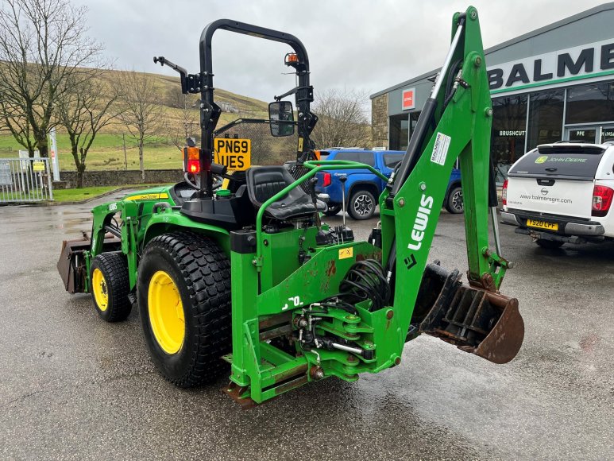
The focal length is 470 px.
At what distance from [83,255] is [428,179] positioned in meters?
4.41

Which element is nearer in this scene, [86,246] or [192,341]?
[192,341]

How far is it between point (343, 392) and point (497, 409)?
1071 millimetres

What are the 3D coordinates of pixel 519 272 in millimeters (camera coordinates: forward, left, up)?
(6852, -3129, -613)

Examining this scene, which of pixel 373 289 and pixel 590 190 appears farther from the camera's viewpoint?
pixel 590 190

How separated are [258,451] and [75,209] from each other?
15739 mm

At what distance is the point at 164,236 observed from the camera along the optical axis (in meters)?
3.50

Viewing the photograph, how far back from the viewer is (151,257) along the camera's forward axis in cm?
355

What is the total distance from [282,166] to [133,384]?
2.06 meters

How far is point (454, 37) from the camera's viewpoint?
3.01 m

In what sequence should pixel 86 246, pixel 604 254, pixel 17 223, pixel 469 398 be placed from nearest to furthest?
pixel 469 398, pixel 86 246, pixel 604 254, pixel 17 223

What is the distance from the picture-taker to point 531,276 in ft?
21.8

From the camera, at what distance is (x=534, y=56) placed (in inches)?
569

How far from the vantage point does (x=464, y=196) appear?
128 inches

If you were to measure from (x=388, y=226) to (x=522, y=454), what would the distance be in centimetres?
156

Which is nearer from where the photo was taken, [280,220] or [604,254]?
[280,220]

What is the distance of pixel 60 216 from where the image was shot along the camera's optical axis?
14172mm

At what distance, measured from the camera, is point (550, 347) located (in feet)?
13.9

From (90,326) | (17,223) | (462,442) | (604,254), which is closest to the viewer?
(462,442)

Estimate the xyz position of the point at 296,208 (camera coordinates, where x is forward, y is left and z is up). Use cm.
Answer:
(325, 7, 15)

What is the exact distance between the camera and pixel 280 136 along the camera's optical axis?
420 cm

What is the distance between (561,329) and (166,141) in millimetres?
47019

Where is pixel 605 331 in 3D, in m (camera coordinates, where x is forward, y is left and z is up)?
(4.61, -2.95, -0.99)
